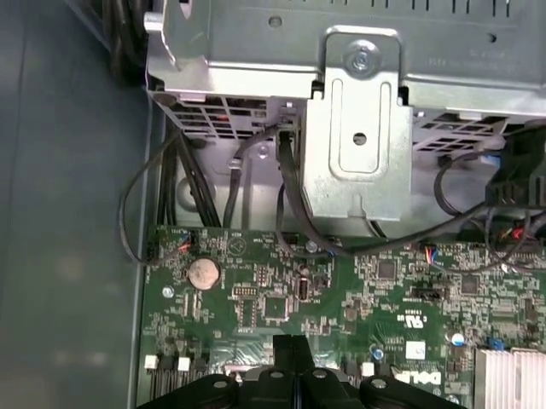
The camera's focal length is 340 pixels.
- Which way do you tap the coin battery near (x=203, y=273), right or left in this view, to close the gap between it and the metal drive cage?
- Right.
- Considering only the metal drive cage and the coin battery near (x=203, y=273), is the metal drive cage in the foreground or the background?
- The foreground.
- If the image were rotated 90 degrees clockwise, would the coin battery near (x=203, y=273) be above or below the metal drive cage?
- Above.
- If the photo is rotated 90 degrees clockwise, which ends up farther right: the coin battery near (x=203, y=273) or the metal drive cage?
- The metal drive cage.
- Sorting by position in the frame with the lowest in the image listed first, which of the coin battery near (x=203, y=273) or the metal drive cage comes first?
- The coin battery.
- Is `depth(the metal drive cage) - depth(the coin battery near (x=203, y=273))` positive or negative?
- Negative.
